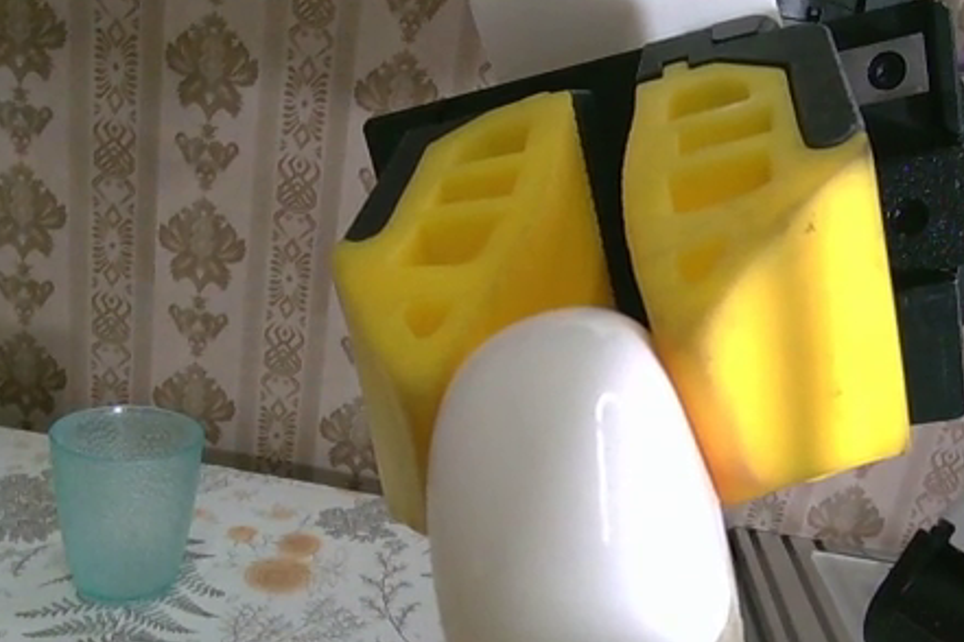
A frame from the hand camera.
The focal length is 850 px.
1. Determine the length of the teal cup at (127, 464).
about 0.113 m
